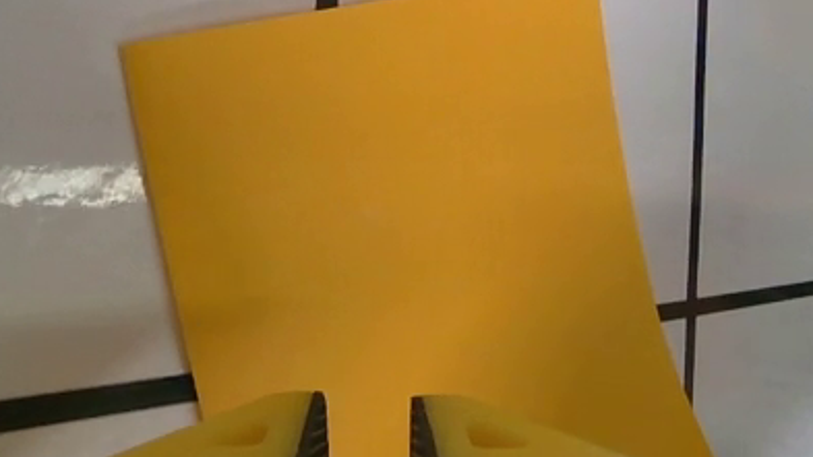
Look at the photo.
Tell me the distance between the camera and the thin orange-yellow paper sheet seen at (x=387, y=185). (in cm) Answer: 12.8 centimeters.
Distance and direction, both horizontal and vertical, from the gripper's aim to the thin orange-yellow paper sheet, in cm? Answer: Right 0.3 centimeters, up 0.8 centimeters.
